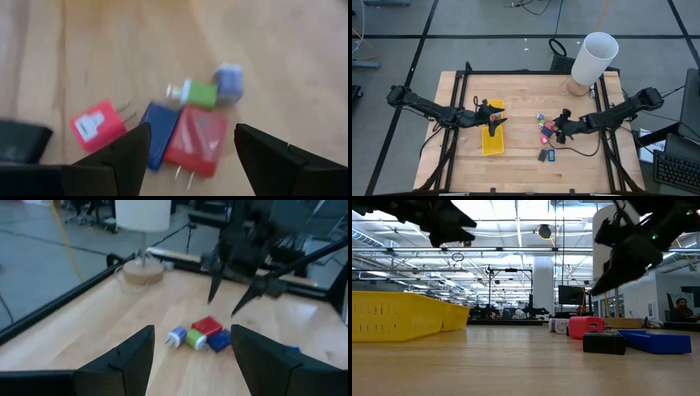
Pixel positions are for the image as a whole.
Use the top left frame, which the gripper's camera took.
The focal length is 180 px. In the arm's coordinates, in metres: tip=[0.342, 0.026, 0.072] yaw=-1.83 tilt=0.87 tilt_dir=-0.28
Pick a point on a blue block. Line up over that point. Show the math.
Blue block: at (160, 133)
Going straight down, the gripper lands at: (186, 147)
Gap right in the image ≈ -0.022 m
Gap up in the image ≈ 0.014 m
Image right, in the arm's axes = (cos(yaw), sin(yaw)) = (cos(-1.83), sin(-1.83)) = (-0.256, -0.967)
Image up, in the arm's axes = (-sin(yaw), cos(yaw)) = (0.967, -0.256)
Move = gap right × image right + gap up × image up = -0.022 × (-0.256, -0.967) + 0.014 × (0.967, -0.256) = (0.019, 0.018) m
Target = tip + move = (0.342, 0.026) + (0.019, 0.018) = (0.361, 0.044) m
Distance to move = √(0.019² + 0.018²) = 0.026 m
Lined up before moving (within 0.02 m)? 0.026 ≥ 0.02, so no
